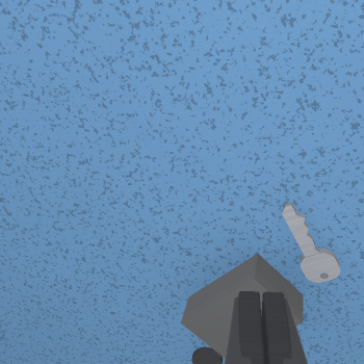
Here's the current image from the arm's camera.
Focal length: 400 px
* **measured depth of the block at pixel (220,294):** 21 centimeters
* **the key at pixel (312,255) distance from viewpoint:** 19 centimeters
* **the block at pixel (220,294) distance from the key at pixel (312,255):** 5 centimeters
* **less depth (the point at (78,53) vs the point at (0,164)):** the point at (78,53)
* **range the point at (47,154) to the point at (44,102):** 3 centimeters
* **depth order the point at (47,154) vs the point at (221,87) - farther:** the point at (47,154)
